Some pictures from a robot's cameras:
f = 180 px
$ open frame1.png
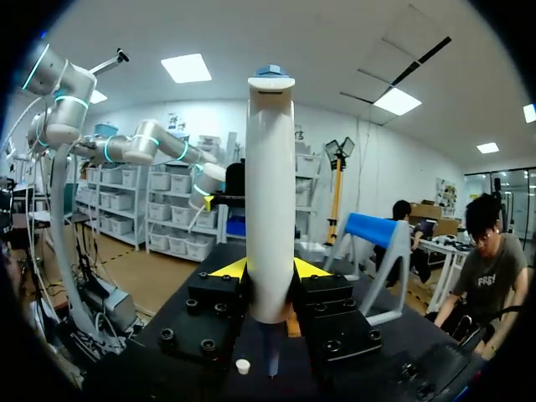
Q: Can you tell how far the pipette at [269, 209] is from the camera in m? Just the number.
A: 0.08
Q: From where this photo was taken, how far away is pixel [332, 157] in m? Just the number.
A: 2.35
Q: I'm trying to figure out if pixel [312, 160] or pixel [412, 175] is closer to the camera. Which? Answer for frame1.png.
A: pixel [312, 160]
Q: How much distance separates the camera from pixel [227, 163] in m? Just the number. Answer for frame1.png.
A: 2.13
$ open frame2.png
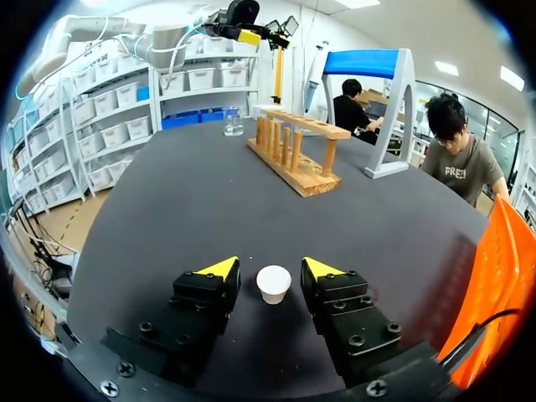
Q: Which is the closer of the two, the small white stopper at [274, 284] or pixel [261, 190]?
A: small white stopper at [274, 284]
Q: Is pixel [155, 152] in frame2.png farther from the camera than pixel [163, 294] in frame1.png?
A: no
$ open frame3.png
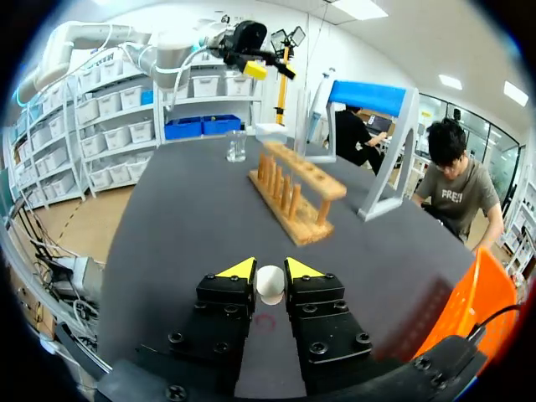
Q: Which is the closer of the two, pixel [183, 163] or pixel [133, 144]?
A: pixel [183, 163]
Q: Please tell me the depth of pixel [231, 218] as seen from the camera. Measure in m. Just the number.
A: 0.29
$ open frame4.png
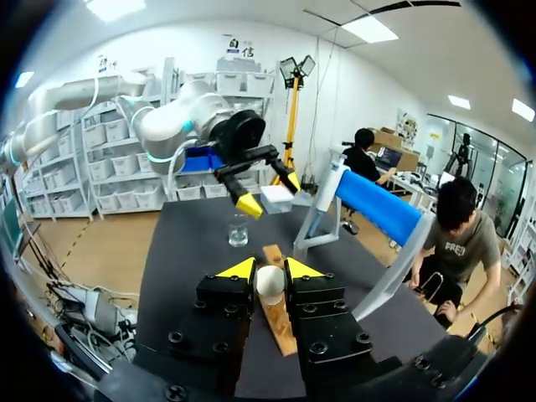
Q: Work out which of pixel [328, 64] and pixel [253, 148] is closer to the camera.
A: pixel [253, 148]
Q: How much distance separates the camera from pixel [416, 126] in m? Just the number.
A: 3.37
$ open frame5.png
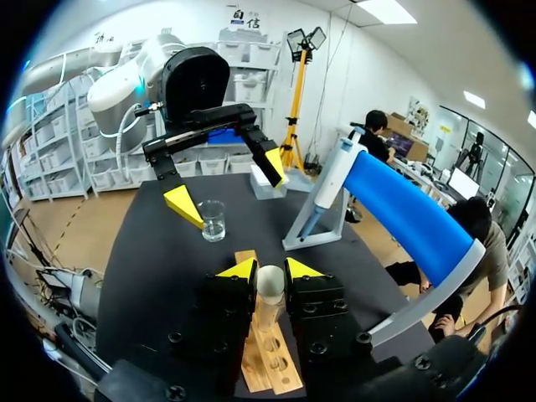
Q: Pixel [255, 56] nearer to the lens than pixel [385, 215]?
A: no
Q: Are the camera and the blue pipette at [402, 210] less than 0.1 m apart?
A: no
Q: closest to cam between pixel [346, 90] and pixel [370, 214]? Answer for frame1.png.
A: pixel [346, 90]
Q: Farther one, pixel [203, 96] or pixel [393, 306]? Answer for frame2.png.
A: pixel [203, 96]
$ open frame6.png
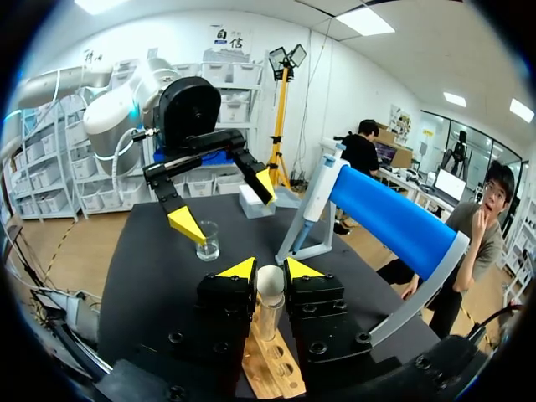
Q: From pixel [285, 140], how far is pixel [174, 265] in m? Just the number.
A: 2.39
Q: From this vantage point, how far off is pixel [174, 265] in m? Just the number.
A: 0.36
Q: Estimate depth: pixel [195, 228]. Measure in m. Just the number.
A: 0.14
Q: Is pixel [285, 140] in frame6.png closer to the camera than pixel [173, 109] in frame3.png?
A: no
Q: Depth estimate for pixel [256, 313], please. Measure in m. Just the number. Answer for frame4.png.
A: 0.32
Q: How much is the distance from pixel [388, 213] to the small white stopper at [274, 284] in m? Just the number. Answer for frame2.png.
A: 0.19
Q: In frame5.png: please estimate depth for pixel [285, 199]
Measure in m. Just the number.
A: 0.59
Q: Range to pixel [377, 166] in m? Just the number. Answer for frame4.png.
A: 1.79
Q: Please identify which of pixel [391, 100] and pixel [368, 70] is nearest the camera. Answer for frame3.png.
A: pixel [391, 100]
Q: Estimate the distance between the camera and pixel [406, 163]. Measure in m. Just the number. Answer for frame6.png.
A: 2.68
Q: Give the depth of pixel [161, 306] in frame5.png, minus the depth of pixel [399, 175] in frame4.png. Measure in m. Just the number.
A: -1.31
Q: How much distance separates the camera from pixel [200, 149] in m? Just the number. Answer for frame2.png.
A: 0.39
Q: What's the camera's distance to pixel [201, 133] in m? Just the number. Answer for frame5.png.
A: 0.18
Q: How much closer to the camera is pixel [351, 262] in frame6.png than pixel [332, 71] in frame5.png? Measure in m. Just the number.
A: 1.58
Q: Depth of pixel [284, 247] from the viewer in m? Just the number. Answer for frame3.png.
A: 0.25
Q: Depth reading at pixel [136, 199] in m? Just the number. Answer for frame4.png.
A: 1.63
